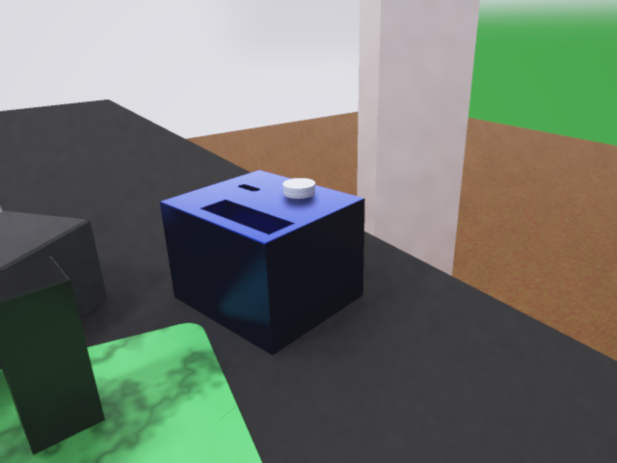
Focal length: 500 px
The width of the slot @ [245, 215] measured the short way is 1.9cm.
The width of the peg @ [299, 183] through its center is 1.9cm.
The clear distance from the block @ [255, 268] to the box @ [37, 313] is 7.7cm.
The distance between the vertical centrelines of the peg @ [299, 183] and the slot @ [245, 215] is 4.4cm.
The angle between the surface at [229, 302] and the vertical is 0°.
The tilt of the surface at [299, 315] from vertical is 0°.
